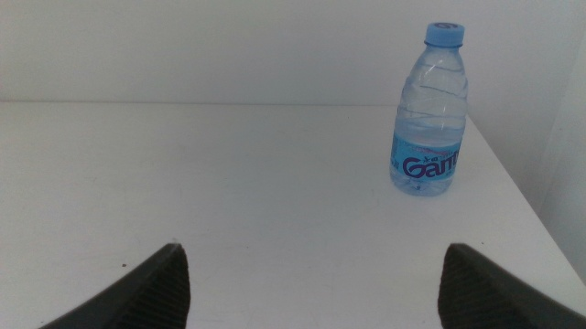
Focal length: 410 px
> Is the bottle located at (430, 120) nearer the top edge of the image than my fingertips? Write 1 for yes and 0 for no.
1.
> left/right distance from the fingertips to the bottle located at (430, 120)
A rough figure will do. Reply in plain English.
12cm to the right, approximately.
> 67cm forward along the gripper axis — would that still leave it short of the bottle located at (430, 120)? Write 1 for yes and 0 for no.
0
